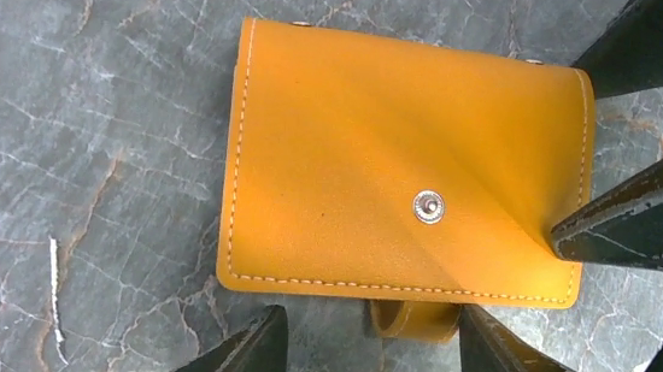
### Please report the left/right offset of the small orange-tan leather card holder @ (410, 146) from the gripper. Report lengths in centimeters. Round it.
right by 1 centimeter

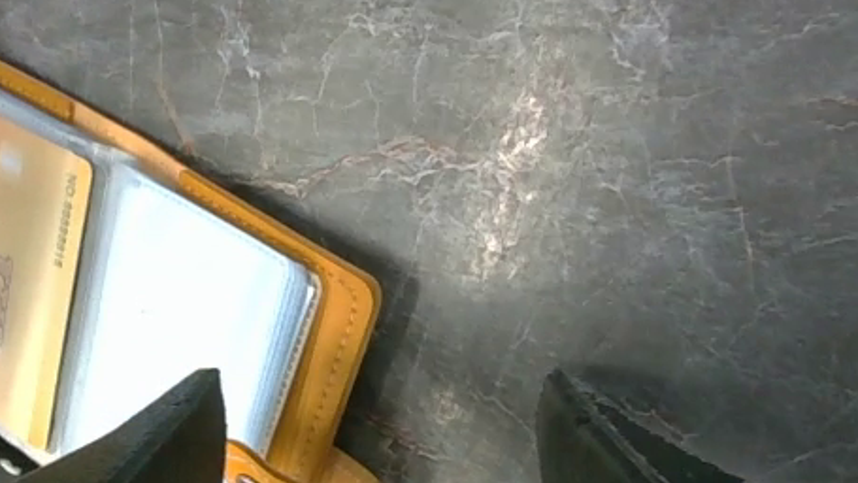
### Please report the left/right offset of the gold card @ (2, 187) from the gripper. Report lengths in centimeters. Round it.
left by 10 centimeters

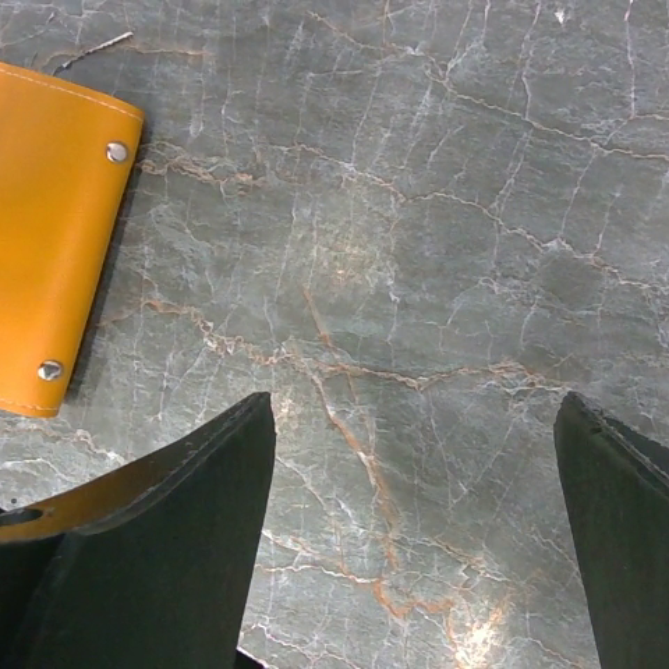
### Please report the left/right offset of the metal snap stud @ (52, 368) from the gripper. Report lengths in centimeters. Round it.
left by 12 centimeters

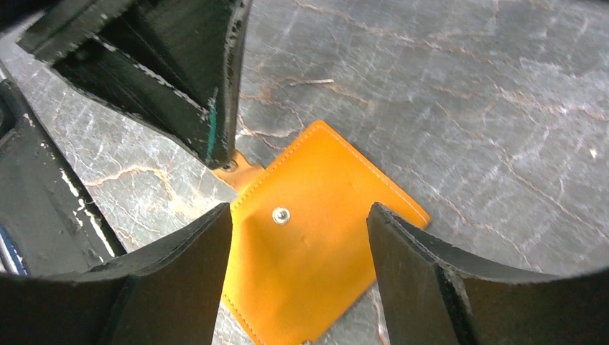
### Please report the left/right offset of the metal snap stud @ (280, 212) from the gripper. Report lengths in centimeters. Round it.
left by 1 centimeter

